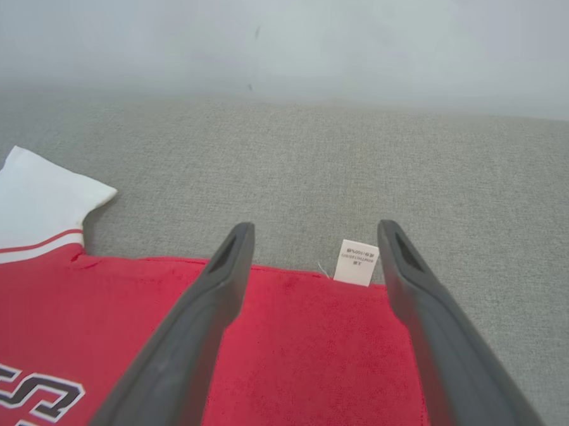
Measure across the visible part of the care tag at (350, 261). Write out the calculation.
Physical size ≈ 2.8 cm
Endpoints: (337, 258), (374, 268)
Size in the image = √((374 − 337)² + (268 − 258)²) = 38 px
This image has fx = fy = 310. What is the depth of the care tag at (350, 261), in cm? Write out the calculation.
Depth = focal length × physical size ÷ size in the image = 310 × 2.8 ÷ 38 = 22.8 cm
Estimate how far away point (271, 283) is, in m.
0.219
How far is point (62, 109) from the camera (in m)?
0.336
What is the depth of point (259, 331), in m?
0.203
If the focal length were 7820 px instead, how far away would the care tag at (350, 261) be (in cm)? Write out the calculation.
Depth = focal length × physical size ÷ size in the image = 7820 × 2.8 ÷ 38 = 576.2 cm
